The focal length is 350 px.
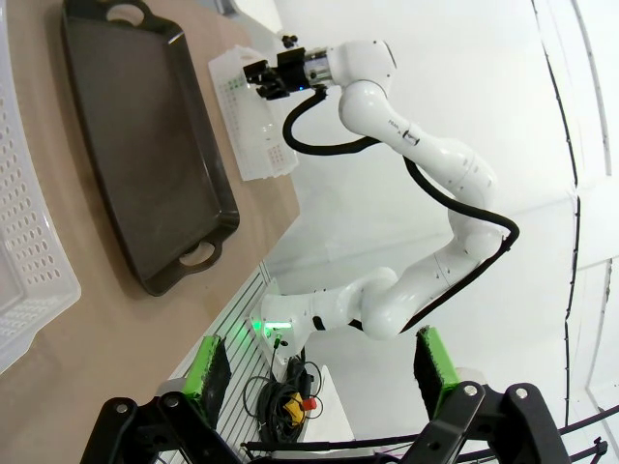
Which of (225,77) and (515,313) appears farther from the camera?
(515,313)

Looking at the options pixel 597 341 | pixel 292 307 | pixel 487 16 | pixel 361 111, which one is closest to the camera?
pixel 361 111

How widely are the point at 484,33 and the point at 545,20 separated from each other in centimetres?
35.9

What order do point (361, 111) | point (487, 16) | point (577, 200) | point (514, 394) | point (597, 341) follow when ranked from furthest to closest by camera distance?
point (597, 341) > point (577, 200) > point (487, 16) > point (361, 111) > point (514, 394)

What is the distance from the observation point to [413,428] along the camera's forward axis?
220.1cm

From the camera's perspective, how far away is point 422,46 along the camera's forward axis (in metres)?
1.366

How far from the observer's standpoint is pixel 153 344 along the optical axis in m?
0.388

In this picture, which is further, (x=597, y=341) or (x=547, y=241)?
(x=597, y=341)

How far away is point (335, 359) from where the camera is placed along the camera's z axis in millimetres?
2064

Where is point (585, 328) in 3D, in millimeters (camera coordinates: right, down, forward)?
(1773, 592, 1690)

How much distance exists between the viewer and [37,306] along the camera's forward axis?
208 millimetres

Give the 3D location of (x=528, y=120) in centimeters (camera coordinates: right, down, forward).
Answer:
(103.6, -54.5, 136.5)

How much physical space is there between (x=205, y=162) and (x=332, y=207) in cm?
130.8

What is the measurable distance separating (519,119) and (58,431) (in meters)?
1.830

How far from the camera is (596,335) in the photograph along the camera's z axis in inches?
66.93

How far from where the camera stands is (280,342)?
3.328ft

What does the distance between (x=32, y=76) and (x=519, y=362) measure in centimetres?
250.0

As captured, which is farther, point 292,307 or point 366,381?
point 366,381

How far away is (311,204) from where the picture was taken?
186.7 cm

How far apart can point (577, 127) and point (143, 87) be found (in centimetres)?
180.4

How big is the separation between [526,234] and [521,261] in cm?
15.3

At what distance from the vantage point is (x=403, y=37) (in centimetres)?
136.4

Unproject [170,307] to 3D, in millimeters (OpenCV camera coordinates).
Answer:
(-184, 96, 435)
